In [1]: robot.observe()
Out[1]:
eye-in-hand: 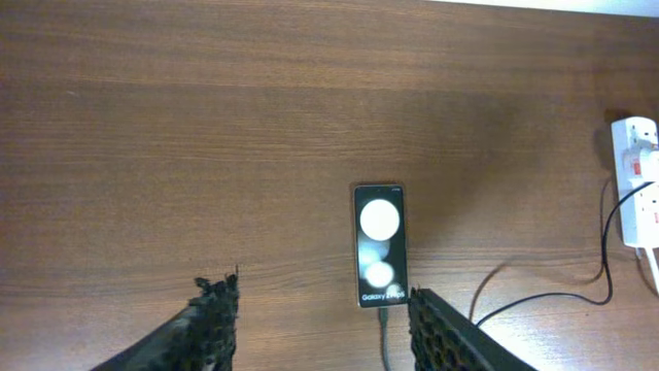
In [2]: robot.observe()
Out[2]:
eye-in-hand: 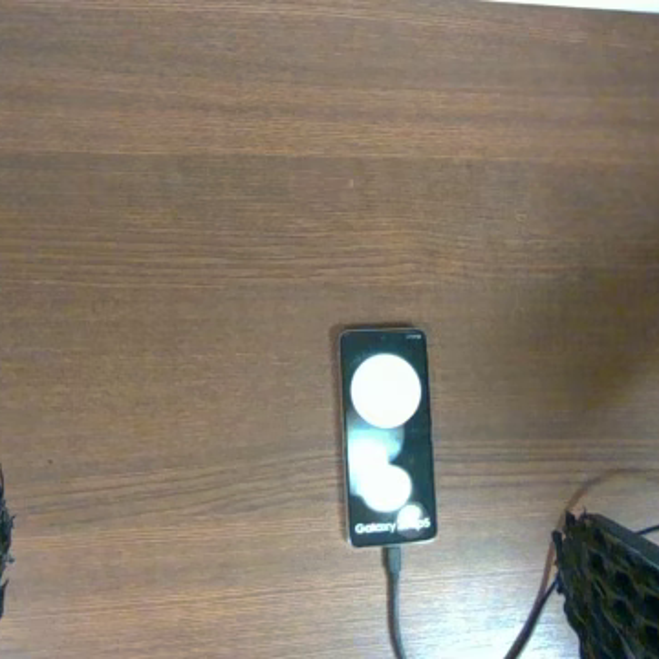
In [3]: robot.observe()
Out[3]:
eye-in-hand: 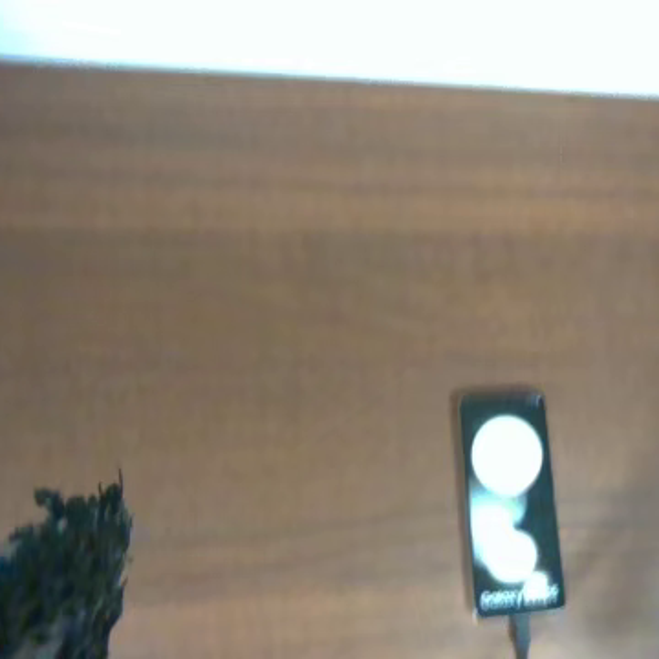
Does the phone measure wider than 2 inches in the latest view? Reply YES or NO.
YES
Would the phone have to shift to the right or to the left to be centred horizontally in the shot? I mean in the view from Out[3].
left
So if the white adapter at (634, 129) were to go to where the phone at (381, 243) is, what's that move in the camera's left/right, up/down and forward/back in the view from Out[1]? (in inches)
16 inches left, 7 inches down, 3 inches back
